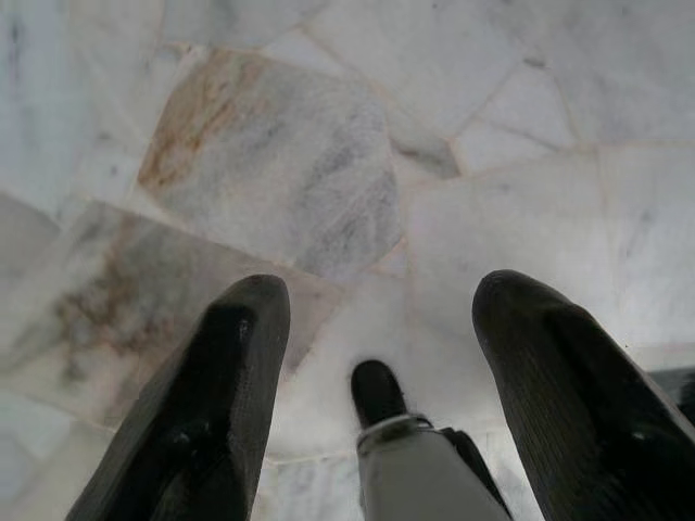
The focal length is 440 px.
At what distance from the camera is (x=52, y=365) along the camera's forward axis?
67.8 centimetres

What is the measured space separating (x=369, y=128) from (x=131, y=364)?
522 mm

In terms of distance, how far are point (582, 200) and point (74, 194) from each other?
811mm

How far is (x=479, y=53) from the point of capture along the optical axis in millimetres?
727

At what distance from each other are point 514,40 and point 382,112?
252mm

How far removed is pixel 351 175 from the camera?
2.305ft

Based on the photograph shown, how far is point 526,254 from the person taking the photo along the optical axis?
68.0 centimetres

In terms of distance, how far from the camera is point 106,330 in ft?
2.24

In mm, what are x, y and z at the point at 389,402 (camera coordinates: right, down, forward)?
(52, 196, 619)

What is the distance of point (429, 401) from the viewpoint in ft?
2.15

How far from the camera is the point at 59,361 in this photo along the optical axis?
679mm

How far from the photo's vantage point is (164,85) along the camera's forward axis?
0.74 meters

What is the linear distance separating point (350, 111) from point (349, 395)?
0.45 m

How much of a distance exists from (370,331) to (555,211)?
1.124ft

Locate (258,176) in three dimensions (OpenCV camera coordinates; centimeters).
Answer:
(-14.8, -13.6, 70.7)

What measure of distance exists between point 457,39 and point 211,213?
19.47 inches

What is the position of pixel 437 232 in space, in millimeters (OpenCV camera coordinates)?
(132, -44, 687)

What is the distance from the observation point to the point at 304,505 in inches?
25.26
